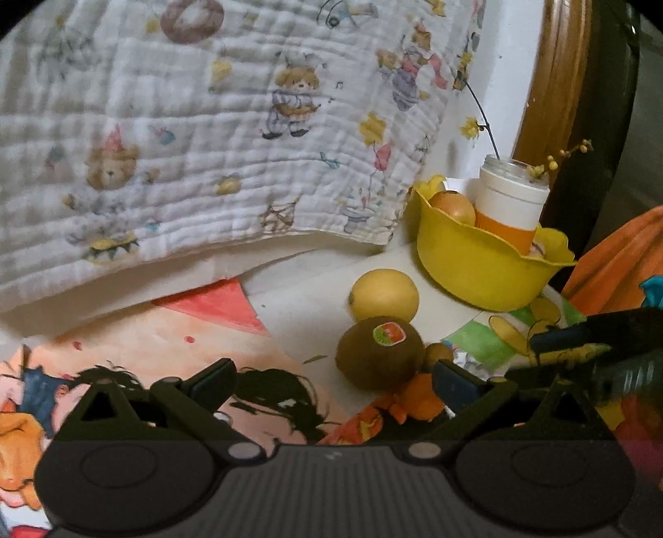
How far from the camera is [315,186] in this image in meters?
0.23

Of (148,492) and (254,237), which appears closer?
(148,492)

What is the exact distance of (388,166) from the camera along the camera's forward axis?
0.863ft

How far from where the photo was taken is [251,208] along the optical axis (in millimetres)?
204

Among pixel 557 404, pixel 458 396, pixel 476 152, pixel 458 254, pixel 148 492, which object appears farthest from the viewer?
pixel 476 152

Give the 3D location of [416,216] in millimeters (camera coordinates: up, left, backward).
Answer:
(93, -108, -389)

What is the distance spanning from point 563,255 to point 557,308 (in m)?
0.10

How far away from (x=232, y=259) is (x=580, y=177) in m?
0.65

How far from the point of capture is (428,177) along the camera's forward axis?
373 mm

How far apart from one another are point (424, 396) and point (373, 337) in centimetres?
5.4

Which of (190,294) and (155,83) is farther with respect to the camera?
(190,294)

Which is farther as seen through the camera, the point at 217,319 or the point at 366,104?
the point at 217,319

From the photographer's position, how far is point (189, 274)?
0.683 ft

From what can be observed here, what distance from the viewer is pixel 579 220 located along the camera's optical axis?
0.48m

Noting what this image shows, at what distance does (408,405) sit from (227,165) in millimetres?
197

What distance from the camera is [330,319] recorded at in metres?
0.27

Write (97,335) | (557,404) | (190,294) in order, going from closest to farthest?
(557,404) < (97,335) < (190,294)

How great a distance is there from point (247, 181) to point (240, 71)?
75mm

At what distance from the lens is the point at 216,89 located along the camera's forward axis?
0.14 metres

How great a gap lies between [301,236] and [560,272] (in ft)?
1.95

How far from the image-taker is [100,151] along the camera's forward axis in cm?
11.0

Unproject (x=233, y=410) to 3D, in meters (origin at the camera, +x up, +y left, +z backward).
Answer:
(-0.080, 0.066, -0.181)

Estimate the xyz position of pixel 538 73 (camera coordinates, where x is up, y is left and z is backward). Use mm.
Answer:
(314, -301, -292)
